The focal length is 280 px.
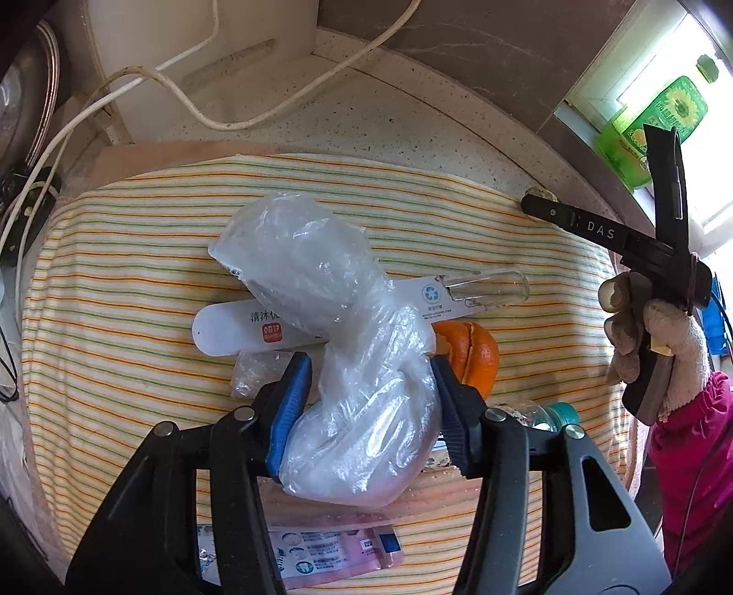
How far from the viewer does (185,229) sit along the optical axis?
15.9cm

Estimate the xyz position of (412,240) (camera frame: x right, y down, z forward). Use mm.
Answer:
(32, -35, 194)

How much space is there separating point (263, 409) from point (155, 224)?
165 mm

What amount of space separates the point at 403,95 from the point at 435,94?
0.136 ft

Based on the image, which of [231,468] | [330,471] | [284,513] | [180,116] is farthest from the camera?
[180,116]

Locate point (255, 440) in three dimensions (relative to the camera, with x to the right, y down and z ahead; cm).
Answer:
(-3.1, 4.2, 6.7)

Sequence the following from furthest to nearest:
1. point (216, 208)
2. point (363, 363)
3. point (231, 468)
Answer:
point (216, 208), point (363, 363), point (231, 468)

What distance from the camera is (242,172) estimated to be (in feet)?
0.588

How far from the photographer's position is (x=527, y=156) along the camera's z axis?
26.8cm

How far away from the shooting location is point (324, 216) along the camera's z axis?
0.424 ft

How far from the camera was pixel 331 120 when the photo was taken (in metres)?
0.248

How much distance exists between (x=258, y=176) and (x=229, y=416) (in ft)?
0.553

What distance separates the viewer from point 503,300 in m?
0.187

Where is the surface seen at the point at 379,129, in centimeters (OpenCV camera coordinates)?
(1.2, -16.5, 25.6)

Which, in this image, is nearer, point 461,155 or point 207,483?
point 207,483

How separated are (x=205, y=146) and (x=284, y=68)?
19.6cm

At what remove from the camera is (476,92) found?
0.253 m

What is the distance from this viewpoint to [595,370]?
18.0 centimetres

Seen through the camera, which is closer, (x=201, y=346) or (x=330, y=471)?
(x=330, y=471)

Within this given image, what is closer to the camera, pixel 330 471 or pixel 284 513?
pixel 330 471

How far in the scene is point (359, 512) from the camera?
0.413ft

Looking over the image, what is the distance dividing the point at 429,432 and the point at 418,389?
0.053ft

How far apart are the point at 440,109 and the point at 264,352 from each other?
1.079 ft
